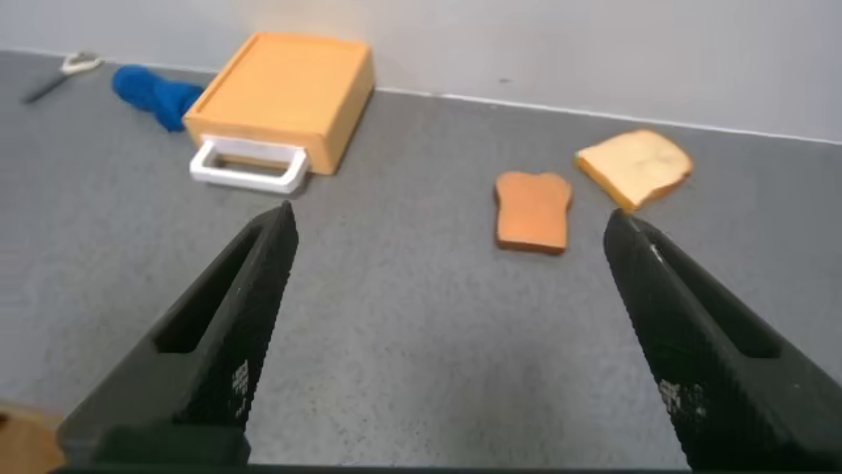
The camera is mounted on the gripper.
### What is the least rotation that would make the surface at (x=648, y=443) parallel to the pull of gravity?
90 degrees

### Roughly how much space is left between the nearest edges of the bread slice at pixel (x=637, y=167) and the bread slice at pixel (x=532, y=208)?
0.047 m

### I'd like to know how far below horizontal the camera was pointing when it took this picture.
54 degrees

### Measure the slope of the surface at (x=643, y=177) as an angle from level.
0 degrees

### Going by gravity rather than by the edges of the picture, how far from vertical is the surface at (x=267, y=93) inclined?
90 degrees

